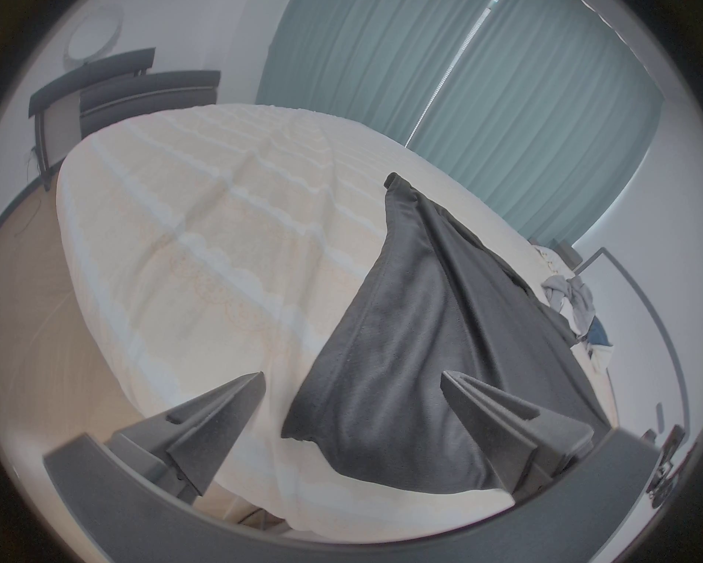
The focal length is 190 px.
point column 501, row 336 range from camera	183 mm
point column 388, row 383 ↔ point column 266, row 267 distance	112 mm
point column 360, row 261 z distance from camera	172 mm
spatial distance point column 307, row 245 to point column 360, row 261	49 mm
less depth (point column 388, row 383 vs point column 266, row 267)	point column 388, row 383
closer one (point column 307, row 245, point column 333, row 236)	point column 307, row 245
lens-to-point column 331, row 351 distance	107 mm
